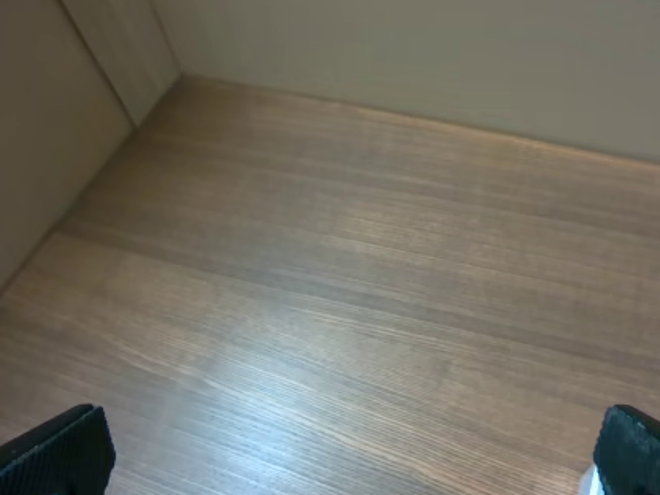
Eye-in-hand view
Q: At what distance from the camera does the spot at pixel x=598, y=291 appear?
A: 17.8in
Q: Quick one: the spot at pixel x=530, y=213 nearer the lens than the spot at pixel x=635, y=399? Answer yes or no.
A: no
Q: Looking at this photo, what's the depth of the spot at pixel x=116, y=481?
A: 17.0in
